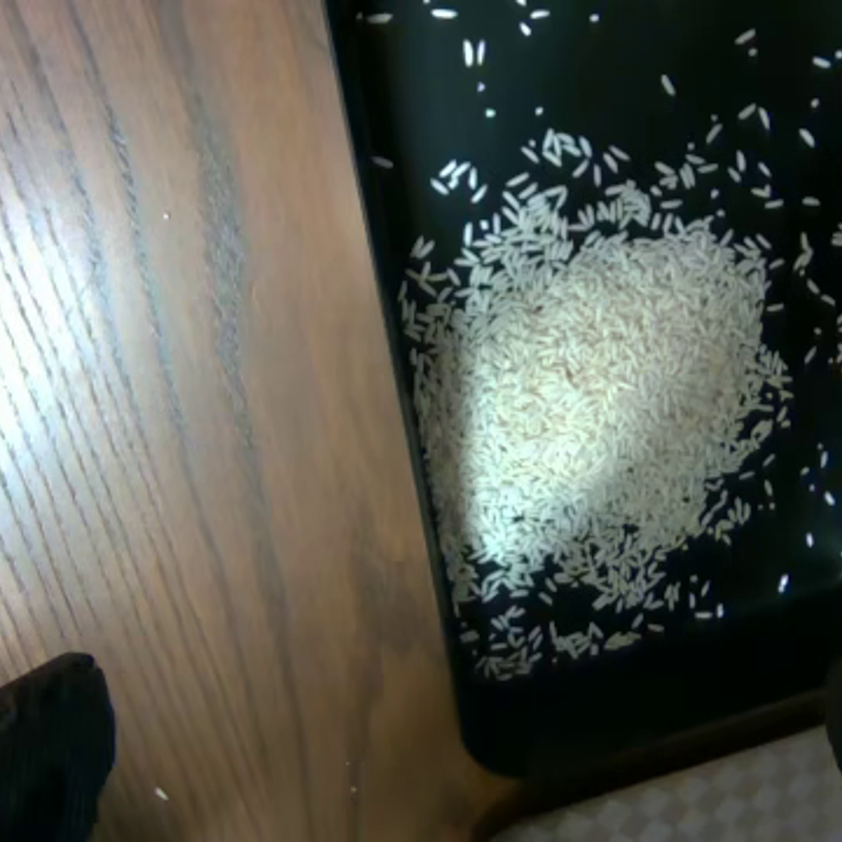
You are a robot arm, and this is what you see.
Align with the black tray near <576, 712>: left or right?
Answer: The lateral correction needed for the black tray near <576, 712> is to the right.
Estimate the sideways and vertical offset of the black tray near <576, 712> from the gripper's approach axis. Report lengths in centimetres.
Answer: The sideways and vertical offset from the gripper's axis to the black tray near <576, 712> is 4.2 cm to the right and 15.1 cm down.
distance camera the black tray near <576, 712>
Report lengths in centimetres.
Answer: From the viewpoint of this photo, the black tray near <576, 712> is 28.5 cm away.
